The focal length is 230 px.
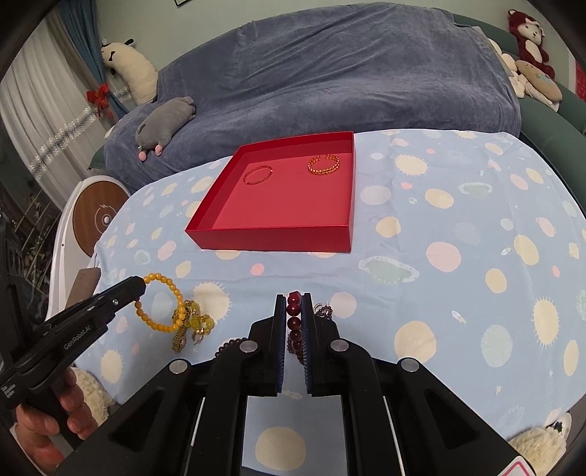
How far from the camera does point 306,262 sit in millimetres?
287

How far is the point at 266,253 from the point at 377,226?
157mm

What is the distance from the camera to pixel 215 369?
65mm

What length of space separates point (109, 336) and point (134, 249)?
0.690 feet

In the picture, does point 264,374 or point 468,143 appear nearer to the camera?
point 264,374

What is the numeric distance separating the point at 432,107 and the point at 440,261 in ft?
2.679

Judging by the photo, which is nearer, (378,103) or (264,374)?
(264,374)

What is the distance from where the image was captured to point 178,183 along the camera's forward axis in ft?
1.801

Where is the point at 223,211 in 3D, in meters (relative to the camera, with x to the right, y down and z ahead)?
(-0.129, -0.066, 0.401)

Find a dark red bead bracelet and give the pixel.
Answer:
[294, 322]

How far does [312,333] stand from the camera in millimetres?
87

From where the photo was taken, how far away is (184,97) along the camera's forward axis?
42.48 inches

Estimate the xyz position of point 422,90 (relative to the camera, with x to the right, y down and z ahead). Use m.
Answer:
(0.538, -0.656, 0.669)

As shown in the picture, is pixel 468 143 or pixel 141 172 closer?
pixel 468 143

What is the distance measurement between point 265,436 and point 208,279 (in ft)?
0.743

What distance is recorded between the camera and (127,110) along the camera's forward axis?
3.924 feet

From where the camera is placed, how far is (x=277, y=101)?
86.9 centimetres

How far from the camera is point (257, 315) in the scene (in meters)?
0.260
